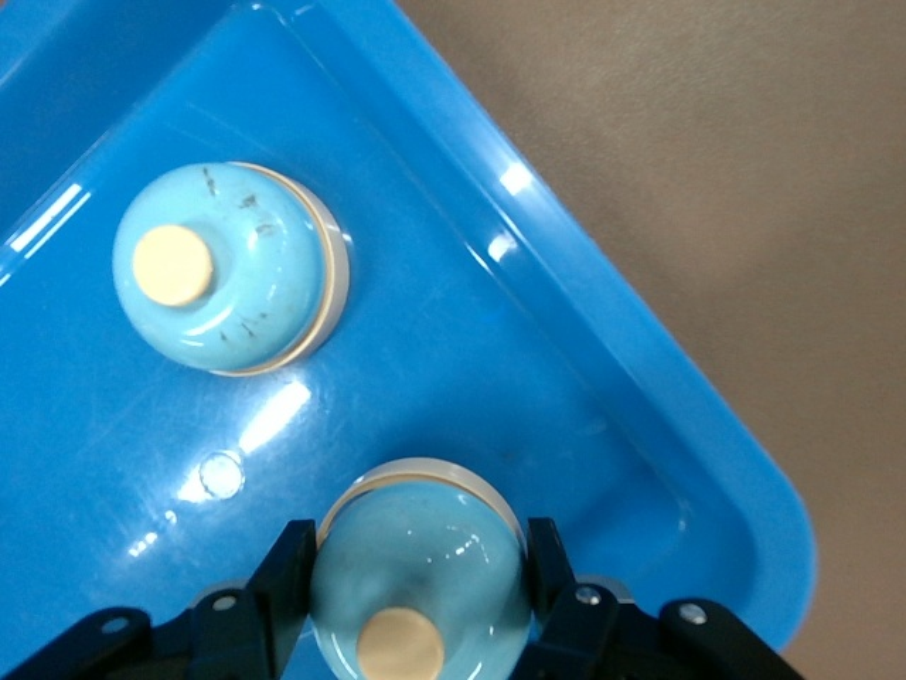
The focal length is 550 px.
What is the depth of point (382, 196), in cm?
17.2
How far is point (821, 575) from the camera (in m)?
0.17
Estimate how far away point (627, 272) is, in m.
0.17
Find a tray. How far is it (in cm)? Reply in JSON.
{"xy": [680, 411], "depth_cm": 14.0}
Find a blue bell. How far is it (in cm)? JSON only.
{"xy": [411, 558], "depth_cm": 13.1}
